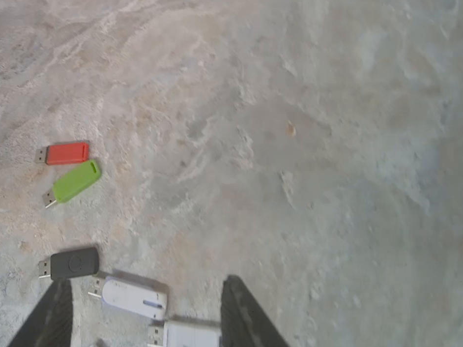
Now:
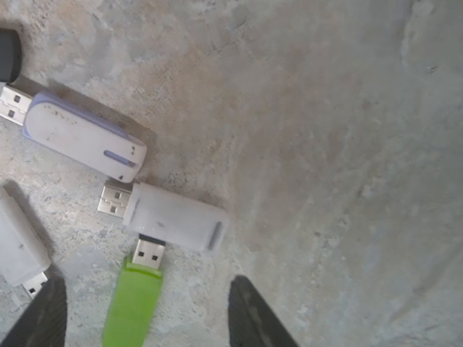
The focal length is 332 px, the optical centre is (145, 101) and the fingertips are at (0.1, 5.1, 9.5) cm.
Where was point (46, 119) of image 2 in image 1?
[112, 288]
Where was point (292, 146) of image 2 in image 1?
[252, 274]
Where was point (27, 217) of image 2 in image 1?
out of view
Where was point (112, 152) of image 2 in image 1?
[147, 300]
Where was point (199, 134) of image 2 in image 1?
[196, 281]
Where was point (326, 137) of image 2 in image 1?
[269, 263]
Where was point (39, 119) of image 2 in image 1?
[108, 290]
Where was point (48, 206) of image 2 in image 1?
out of view
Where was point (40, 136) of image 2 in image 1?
[110, 300]
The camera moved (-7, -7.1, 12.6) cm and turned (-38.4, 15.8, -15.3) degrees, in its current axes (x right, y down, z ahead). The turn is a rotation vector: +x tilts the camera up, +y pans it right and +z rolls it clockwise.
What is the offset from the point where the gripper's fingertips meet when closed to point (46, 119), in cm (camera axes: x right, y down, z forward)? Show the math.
In image 1: (112, 288)
Lens distortion: small, but non-square pixels can throw off triangulation
Depth by eye ~ 13.0 cm
Right of the camera = (x - centre x) * depth / focal length = (46 - 145) * 13.0 / 332 = -3.9 cm
Down from the camera = (y - centre y) * depth / focal length = (119 - 101) * 13.0 / 332 = 0.7 cm
Offset = (right, down, depth) - fingertips = (-3.9, 0.7, 13.0) - (0.1, 5.1, 9.5) = (-4.0, -4.4, 3.5) cm
Would the fingertips close on that exact spot? no
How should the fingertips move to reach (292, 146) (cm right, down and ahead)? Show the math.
In image 1: (252, 274)
Lens distortion: small
With the camera's turn undone = (252, 274) rotated by (38.4, -15.8, 15.3) degrees = (135, 44)
Parallax in x = 135 - 292 = -157 px
Pixels from centre = 135 - 145 = -10 px
Depth = (focal length * move right - pixels from centre * move ahead) / parallax = (332 * (-7) - (-10) * 12.6) / (-157) = (-2324 - (-126)) / (-157) = -2198 / (-157) = 14.0 cm
Right of the camera ~ 6.2 cm
Down from the camera ~ 1.7 cm
Offset = (right, down, depth) - fingertips = (6.2, 1.7, 14.0) - (0.1, 5.1, 9.5) = (6.1, -3.4, 4.5) cm
Would the fingertips close on that exact spot? no
